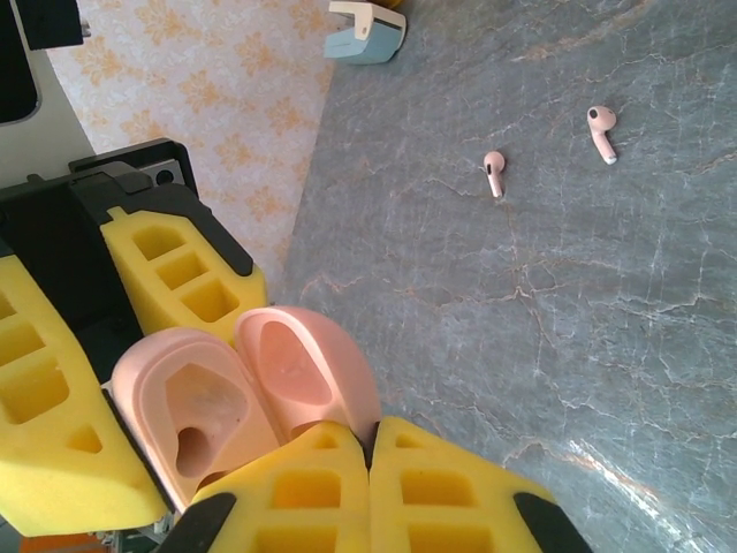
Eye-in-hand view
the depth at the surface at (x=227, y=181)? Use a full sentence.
The surface at (x=227, y=181) lies at roughly 69.4 centimeters from the camera.
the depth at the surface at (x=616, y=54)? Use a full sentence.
The surface at (x=616, y=54) lies at roughly 25.3 centimeters from the camera.
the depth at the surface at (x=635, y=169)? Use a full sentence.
The surface at (x=635, y=169) lies at roughly 23.7 centimeters from the camera.
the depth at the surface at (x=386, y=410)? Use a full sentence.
The surface at (x=386, y=410) lies at roughly 41.7 centimeters from the camera.
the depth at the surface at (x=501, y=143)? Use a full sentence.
The surface at (x=501, y=143) lies at roughly 32.6 centimeters from the camera.
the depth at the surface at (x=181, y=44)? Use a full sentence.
The surface at (x=181, y=44) lies at roughly 59.7 centimeters from the camera.
